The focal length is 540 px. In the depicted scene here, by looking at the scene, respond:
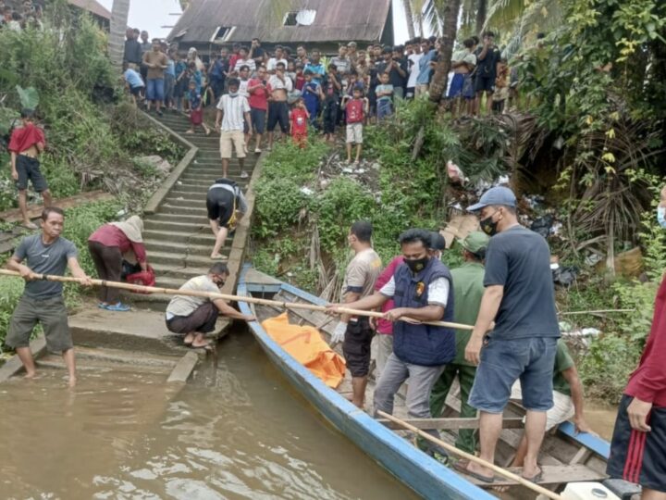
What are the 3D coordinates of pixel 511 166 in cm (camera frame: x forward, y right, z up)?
(968, 318, 150)

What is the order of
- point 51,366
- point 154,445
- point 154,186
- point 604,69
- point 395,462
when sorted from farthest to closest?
point 154,186 > point 604,69 > point 51,366 > point 154,445 > point 395,462

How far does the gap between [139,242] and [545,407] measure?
5607mm

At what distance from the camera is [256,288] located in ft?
26.7

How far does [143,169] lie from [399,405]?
7.83 meters

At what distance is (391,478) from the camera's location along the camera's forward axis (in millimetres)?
4258

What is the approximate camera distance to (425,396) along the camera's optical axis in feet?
13.8

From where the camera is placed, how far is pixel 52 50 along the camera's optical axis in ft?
37.3

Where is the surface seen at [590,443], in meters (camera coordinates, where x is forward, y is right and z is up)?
(3.96, 1.88, -1.42)

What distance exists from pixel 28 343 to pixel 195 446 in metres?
2.22

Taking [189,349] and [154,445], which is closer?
[154,445]

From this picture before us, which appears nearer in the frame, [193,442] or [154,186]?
[193,442]

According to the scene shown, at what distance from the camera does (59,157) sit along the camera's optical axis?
10.3m

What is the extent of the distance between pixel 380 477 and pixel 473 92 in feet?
28.3

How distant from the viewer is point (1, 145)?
971 centimetres

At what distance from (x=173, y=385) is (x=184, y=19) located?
18.3 meters

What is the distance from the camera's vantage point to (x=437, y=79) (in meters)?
10.5

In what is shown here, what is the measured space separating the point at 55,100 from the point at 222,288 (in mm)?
6439

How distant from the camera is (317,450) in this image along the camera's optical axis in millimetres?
4805

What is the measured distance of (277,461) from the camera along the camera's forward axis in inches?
180

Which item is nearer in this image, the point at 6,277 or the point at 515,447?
the point at 515,447

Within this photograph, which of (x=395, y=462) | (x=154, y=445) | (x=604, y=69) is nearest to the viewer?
(x=395, y=462)

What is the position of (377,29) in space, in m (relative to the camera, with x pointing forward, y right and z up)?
(18.19, 1.51, 7.40)
